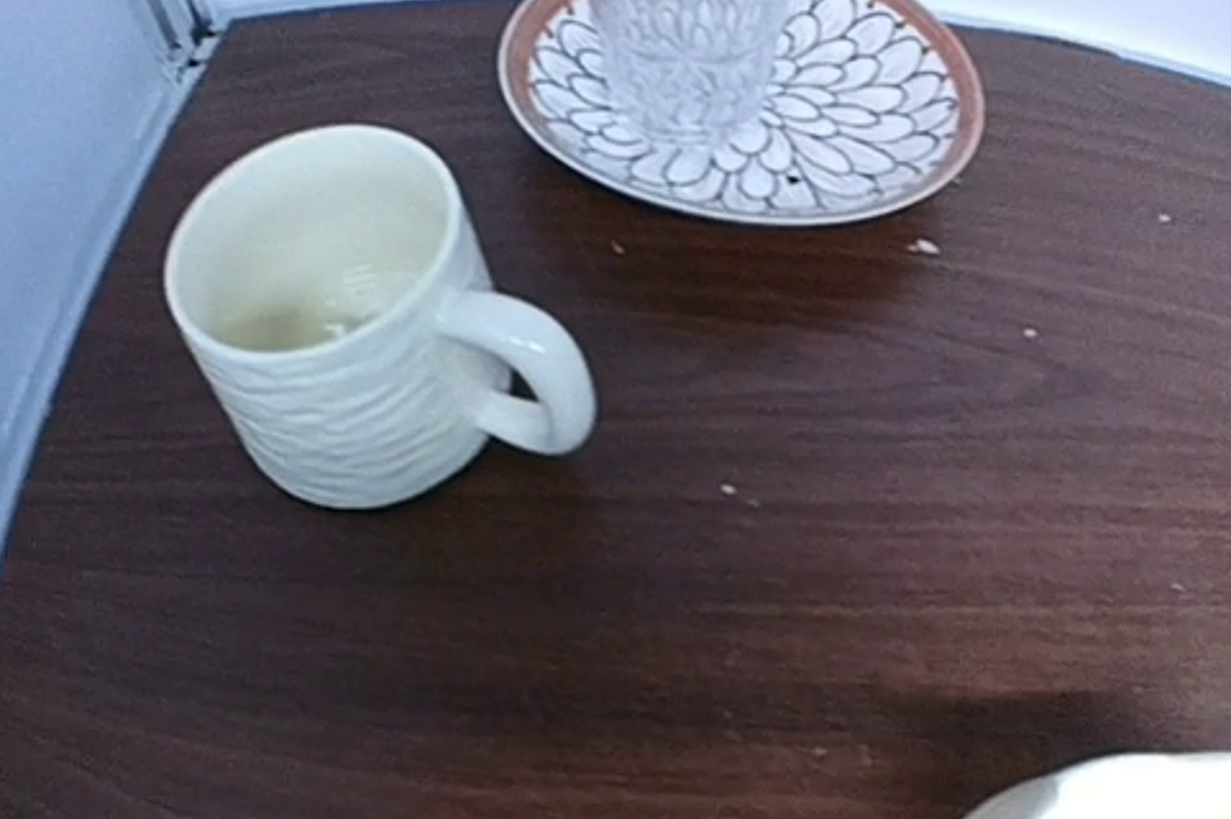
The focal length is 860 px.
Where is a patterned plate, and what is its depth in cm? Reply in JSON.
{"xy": [868, 124], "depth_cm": 34.4}
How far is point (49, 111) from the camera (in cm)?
34.9
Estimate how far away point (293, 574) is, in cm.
27.8
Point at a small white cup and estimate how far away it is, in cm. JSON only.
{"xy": [351, 336], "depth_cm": 21.3}
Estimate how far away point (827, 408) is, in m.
0.296
